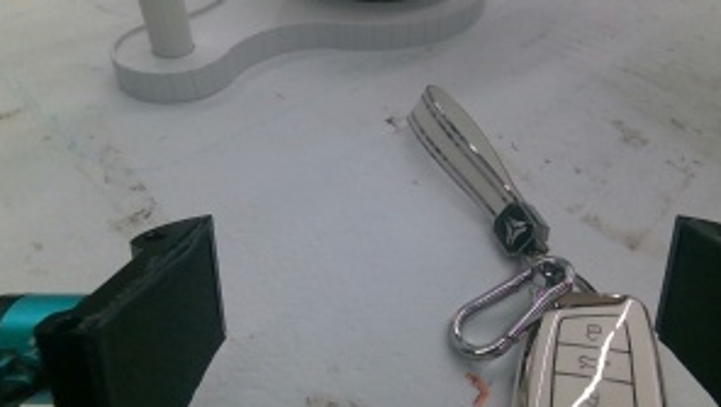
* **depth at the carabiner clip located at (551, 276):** 17.4 cm.
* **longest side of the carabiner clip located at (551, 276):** 4.6 cm.
